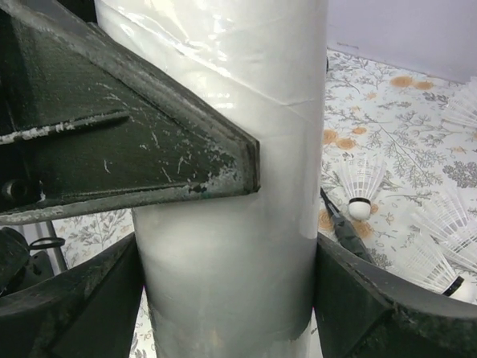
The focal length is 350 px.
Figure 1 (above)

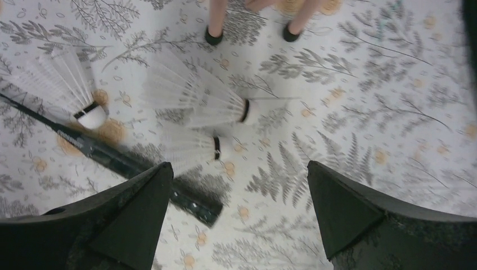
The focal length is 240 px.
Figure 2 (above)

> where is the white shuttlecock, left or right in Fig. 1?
right
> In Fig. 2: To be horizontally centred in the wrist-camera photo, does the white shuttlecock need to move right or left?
right
